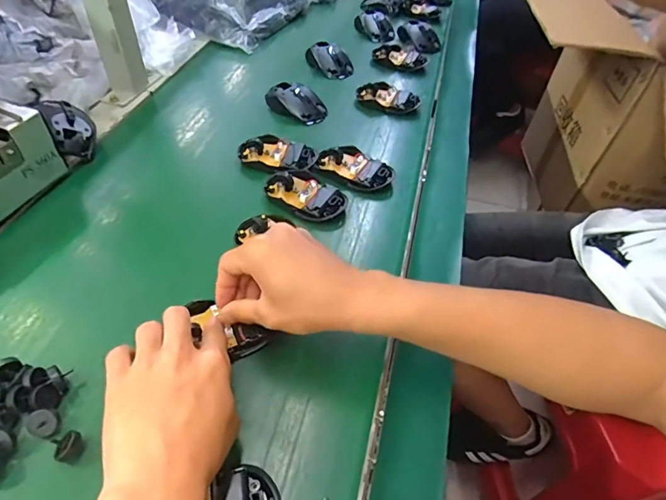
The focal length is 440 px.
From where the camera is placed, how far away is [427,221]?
48.4cm

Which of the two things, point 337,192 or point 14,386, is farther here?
point 337,192

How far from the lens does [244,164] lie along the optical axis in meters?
0.54

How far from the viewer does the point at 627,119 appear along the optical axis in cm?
79.9

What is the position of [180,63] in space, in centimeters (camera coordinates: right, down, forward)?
(-24.1, -29.5, 69.3)

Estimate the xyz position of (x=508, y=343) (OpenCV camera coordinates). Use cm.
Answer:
(12.3, 6.5, 30.6)

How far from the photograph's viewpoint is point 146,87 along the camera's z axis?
636 millimetres

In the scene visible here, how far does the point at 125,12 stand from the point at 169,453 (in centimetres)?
56.4

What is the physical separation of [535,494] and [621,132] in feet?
2.28

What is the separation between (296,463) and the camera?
31.1 cm

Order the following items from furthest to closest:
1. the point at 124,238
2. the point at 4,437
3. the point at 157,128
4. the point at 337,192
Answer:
the point at 157,128 > the point at 124,238 > the point at 337,192 > the point at 4,437

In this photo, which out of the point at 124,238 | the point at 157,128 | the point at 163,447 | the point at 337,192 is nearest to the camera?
the point at 163,447

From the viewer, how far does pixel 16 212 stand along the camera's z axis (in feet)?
1.51

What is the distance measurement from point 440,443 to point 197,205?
16.70 inches

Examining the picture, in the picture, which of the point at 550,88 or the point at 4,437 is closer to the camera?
the point at 4,437

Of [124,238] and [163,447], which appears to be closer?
[163,447]

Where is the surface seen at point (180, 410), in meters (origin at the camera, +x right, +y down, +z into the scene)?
(-0.088, 0.093, 0.253)

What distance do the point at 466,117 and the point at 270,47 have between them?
1.243ft

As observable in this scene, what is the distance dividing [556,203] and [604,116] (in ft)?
0.71

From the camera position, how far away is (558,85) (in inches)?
41.67

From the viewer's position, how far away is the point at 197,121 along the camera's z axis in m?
0.61

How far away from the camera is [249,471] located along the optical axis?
0.972ft

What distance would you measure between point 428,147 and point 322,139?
14.4 centimetres
